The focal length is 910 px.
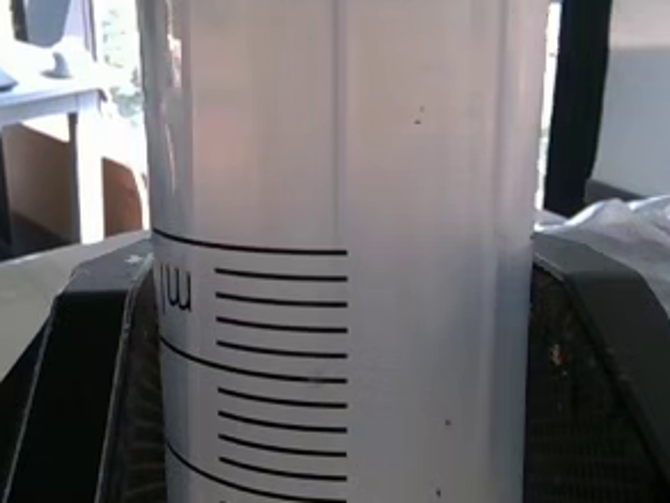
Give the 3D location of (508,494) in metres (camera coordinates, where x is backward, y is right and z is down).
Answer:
(-0.087, 0.016, 0.023)

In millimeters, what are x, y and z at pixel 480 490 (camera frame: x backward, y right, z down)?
(-84, 13, 21)

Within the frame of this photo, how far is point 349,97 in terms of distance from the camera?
72 millimetres

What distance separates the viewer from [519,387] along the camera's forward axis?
8.5 centimetres

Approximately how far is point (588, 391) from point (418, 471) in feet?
0.051

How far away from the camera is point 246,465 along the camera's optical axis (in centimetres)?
8.0

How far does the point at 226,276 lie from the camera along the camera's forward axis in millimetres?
77

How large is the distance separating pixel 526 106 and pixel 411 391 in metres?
0.026

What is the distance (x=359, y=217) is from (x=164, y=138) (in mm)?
19

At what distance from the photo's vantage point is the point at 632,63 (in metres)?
0.913

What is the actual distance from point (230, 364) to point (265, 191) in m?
0.015

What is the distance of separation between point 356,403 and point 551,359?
1.9cm

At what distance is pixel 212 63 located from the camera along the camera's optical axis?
7.4 cm

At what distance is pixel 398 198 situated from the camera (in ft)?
0.243

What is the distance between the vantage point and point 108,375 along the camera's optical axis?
72 millimetres

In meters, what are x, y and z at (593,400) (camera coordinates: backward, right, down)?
(-0.076, 0.020, 0.012)

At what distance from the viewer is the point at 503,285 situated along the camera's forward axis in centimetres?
8.0
